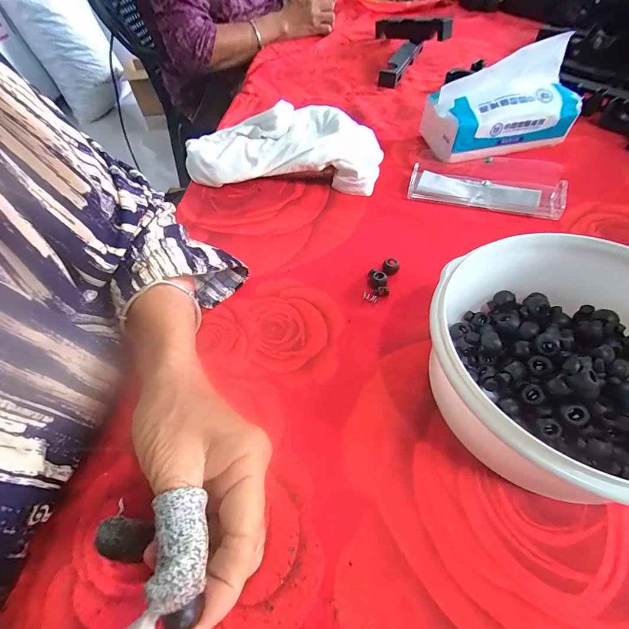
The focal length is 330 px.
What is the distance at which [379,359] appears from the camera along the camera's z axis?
262 millimetres

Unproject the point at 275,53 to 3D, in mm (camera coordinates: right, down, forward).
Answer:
(-79, -533, 681)

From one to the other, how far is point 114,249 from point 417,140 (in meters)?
0.395

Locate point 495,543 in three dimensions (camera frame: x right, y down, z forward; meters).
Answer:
(0.103, 0.130, 0.189)

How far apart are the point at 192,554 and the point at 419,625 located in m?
0.124

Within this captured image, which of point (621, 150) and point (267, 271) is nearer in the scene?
point (267, 271)

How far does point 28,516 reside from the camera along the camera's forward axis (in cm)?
18.3

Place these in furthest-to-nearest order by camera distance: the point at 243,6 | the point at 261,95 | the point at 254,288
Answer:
the point at 243,6, the point at 261,95, the point at 254,288

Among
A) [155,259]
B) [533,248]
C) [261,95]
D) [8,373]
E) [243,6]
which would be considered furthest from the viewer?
[243,6]

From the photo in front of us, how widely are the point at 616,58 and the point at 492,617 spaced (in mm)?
743

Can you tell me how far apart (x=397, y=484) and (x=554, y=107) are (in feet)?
1.429

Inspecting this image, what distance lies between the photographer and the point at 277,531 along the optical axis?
0.202 meters

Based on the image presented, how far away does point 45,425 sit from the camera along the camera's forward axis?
0.197 metres

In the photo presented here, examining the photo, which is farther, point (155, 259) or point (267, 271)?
point (267, 271)

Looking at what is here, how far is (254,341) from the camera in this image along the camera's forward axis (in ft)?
0.921

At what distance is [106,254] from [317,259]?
181 millimetres

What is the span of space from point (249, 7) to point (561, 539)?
3.354 feet

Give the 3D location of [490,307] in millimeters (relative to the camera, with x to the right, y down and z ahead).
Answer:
(141, -6, 268)

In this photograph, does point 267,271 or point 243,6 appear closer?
point 267,271

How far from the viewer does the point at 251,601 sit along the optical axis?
182mm

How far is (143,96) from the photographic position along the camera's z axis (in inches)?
58.75

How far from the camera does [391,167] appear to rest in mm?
415

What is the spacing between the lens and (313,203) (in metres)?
0.391
